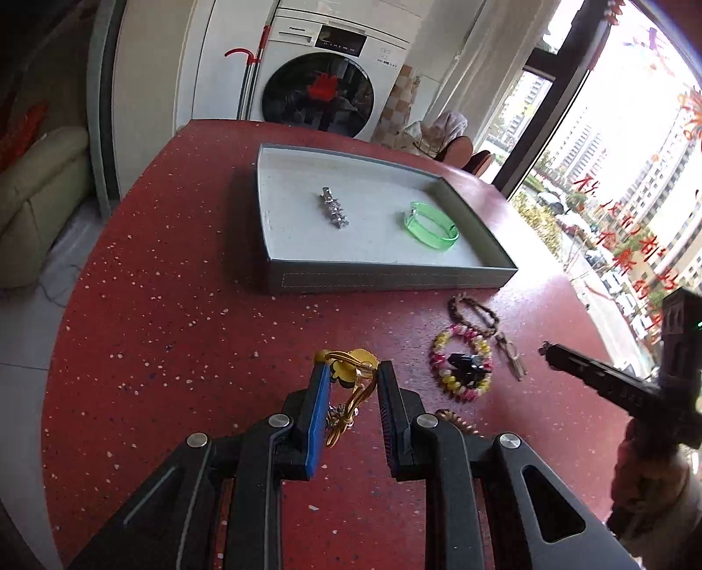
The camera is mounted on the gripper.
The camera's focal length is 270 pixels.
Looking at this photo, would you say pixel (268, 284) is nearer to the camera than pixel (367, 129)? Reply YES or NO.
YES

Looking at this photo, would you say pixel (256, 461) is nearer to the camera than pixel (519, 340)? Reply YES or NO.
YES

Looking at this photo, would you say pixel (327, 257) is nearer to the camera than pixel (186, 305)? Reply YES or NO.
NO

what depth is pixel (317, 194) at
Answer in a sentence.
The camera is 29.7 cm from pixel (317, 194).

